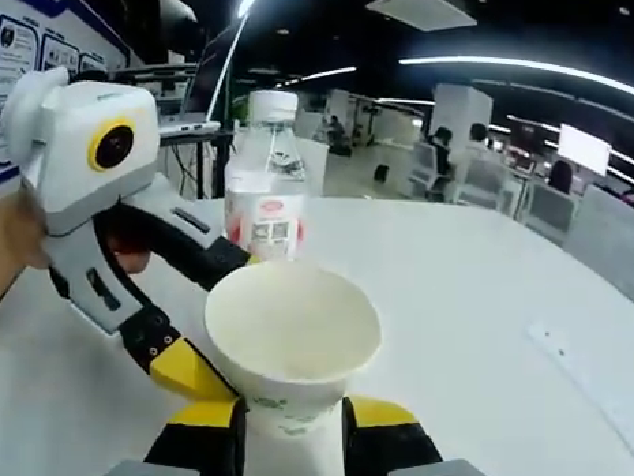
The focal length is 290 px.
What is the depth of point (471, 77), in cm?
343.7
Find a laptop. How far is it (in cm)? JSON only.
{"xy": [194, 122], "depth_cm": 49.9}
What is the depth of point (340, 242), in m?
0.41
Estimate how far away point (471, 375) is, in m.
0.20
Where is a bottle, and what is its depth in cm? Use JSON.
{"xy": [266, 176], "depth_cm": 17.6}
